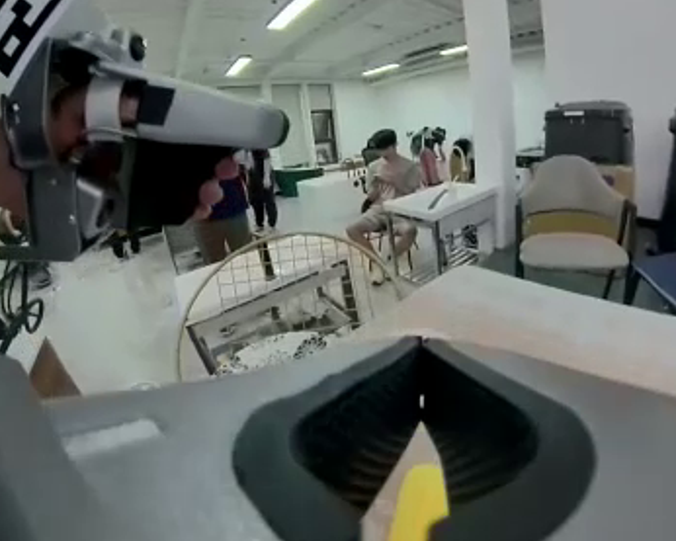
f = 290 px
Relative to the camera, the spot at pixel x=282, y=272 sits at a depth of 1.24 metres.
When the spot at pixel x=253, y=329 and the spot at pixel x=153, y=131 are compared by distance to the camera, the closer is the spot at pixel x=153, y=131.
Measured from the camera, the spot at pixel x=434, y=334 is 0.48 metres away.
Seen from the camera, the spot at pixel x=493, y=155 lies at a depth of 1.69 metres.
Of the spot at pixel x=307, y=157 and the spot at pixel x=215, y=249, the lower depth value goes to the spot at pixel x=215, y=249.
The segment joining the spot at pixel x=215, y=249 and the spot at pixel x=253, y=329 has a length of 0.88 metres.
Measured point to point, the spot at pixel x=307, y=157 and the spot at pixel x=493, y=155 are 4.11 metres apart.
